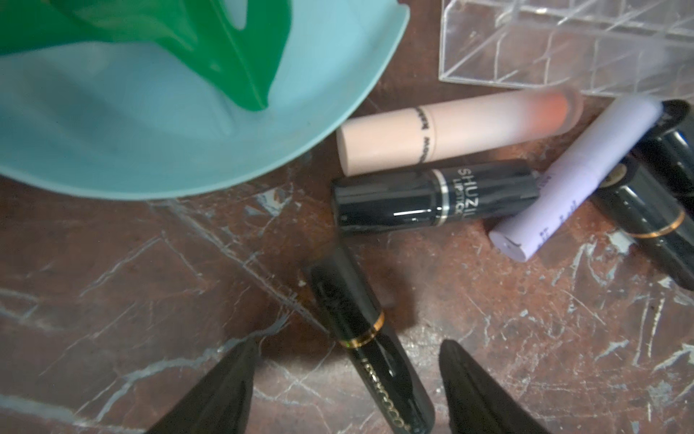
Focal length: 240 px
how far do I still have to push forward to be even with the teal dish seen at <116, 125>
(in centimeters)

2.1 centimetres

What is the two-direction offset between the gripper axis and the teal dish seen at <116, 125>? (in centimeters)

7.5 centimetres to the left / 7.7 centimetres up

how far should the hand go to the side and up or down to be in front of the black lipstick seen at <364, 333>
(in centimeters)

0.7 centimetres to the right / 1.4 centimetres up

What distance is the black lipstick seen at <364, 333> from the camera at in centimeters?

8.6 centimetres

